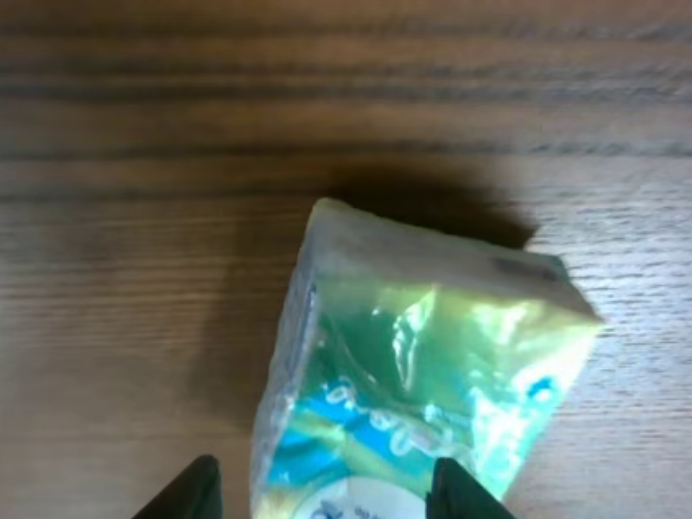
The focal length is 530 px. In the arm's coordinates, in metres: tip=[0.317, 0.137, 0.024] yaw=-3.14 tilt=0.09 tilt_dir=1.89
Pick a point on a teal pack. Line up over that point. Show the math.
Teal pack: at (442, 324)
Going straight down, the gripper lands at: (320, 447)
Offset right in the image: about 0.021 m
Offset up in the image: about 0.027 m
Image right, in the arm's axes = (cos(yaw), sin(yaw)) = (cos(-3.14), sin(-3.14)) = (-1.000, -0.002)
Image up, in the arm's axes = (-sin(yaw), cos(yaw)) = (0.002, -1.000)
Move = offset right * image right + offset up * image up = 0.021 * (-1.000, -0.002) + 0.027 * (0.002, -1.000) = (-0.021, -0.027) m
Goal = tip + move = (0.317, 0.137) + (-0.021, -0.027) = (0.296, 0.110) m
Distance to move = sqrt((-0.021)^2 + (-0.027)^2) = 0.034 m
Lined up already (within 0.02 m)? 0.034 >= 0.02, so no
